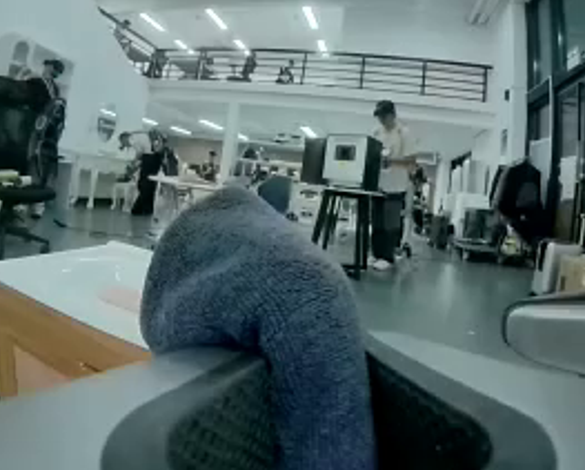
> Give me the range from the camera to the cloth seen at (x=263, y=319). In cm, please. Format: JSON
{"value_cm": 9.0}
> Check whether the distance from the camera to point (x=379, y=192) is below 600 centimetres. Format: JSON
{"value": true}
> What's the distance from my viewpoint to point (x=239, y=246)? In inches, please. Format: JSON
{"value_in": 4.0}
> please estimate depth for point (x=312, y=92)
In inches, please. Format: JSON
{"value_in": 235.6}
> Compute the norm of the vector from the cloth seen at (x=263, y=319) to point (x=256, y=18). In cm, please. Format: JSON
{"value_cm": 713.7}
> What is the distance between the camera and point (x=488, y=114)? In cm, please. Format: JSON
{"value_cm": 557.0}
